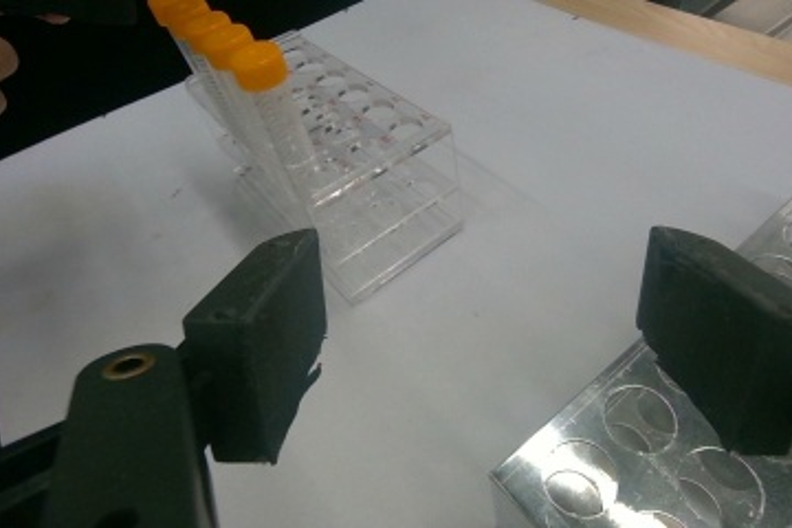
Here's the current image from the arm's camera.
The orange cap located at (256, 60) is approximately 0.020 m in width.
